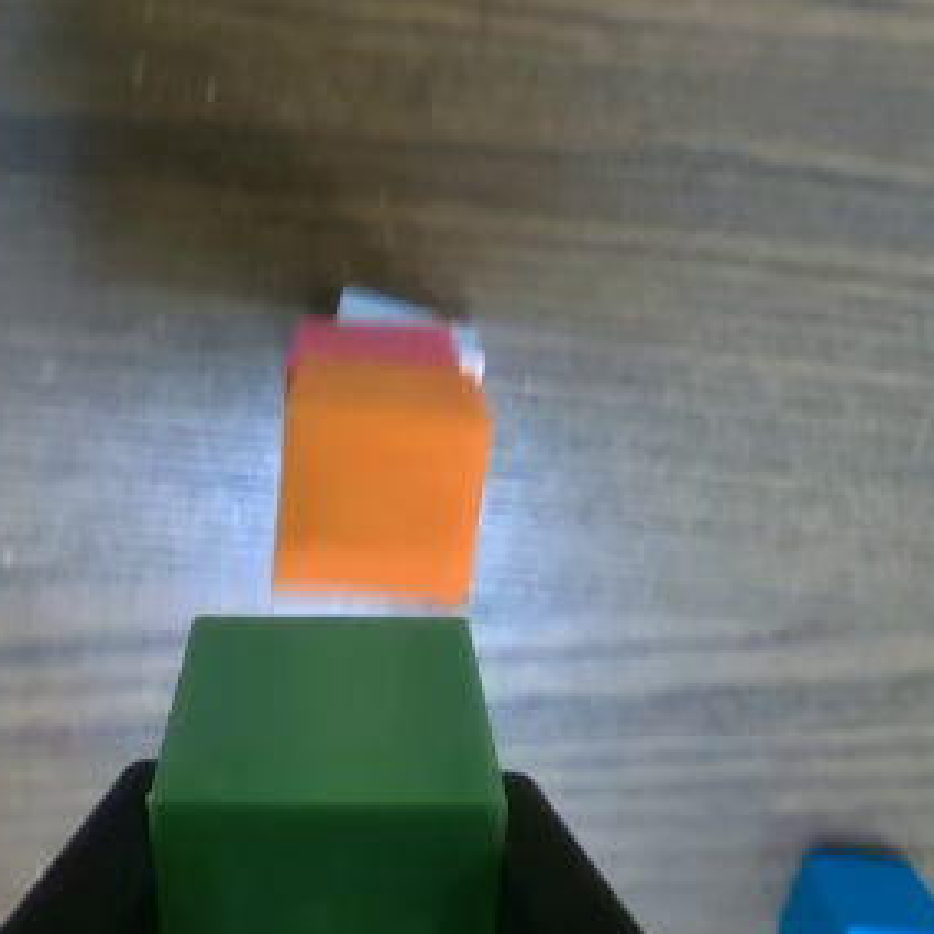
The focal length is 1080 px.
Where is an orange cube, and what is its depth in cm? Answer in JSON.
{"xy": [381, 483], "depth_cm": 14.4}
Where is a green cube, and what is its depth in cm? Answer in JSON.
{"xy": [328, 800], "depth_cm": 8.1}
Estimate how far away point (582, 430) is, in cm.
21.3
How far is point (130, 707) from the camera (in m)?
0.238
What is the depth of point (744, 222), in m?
0.198
